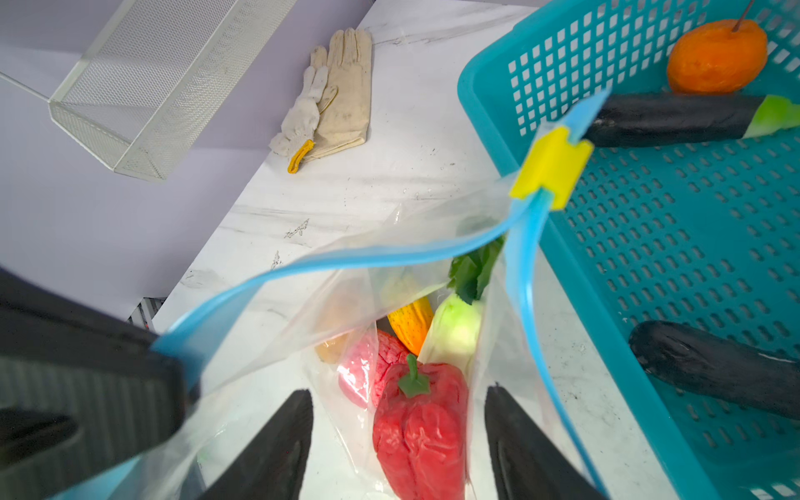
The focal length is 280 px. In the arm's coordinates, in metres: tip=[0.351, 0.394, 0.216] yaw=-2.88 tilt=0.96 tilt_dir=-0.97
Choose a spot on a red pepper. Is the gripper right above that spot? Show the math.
Red pepper: at (420, 432)
Going straight down, the gripper lands at: (456, 389)
Error right in the picture ~ -0.016 m
Error up in the picture ~ -0.018 m
Picture right, in the arm's axes = (cos(yaw), sin(yaw)) = (cos(-2.88), sin(-2.88)) = (-0.966, -0.259)
Picture up, in the arm's axes = (-sin(yaw), cos(yaw)) = (0.259, -0.966)
Move = error right * picture right + error up * picture up = -0.016 * (-0.966, -0.259) + (-0.018) * (0.259, -0.966) = (0.011, 0.022) m
Target = tip + move = (0.351, 0.394) + (0.011, 0.022) = (0.362, 0.416) m
Length of the move = sqrt(0.011**2 + 0.022**2) = 0.025 m
Lined up (within 0.02 m)? 0.025 >= 0.02, so no
